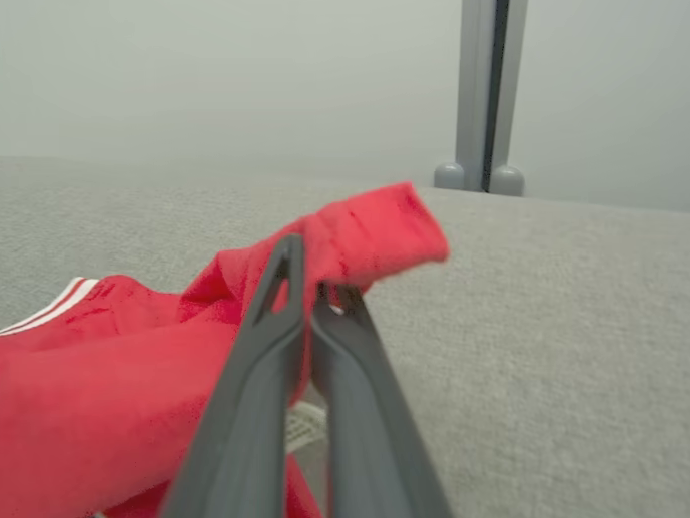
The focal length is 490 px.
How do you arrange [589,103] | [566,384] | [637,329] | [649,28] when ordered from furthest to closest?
[589,103] > [649,28] > [637,329] > [566,384]

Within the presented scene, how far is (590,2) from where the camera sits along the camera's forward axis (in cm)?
47.5

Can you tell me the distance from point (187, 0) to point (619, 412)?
0.652 m

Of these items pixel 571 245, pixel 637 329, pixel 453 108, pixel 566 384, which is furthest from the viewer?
pixel 453 108

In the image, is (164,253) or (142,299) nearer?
(142,299)

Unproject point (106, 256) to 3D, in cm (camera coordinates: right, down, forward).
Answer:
(-15.6, -0.1, 31.0)

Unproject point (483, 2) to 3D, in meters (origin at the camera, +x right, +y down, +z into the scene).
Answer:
(0.147, -0.273, 0.507)

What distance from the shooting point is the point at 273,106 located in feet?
2.174

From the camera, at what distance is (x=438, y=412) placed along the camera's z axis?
0.205 meters

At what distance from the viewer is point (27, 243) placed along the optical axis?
331 mm

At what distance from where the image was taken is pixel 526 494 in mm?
178

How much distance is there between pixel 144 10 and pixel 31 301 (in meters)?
0.527

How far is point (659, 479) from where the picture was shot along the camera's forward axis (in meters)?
0.180

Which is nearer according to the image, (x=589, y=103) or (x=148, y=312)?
(x=148, y=312)

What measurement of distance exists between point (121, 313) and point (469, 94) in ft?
1.555

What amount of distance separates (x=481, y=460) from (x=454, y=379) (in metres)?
0.037

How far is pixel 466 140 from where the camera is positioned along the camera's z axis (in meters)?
0.607

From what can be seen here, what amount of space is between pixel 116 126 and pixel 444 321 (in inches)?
29.17

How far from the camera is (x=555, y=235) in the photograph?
306mm

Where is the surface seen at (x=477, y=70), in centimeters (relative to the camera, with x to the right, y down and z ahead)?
(15.0, -21.5, 55.2)

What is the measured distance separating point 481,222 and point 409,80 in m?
0.323

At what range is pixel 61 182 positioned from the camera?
1.387ft

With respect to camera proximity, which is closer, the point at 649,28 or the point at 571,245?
the point at 571,245
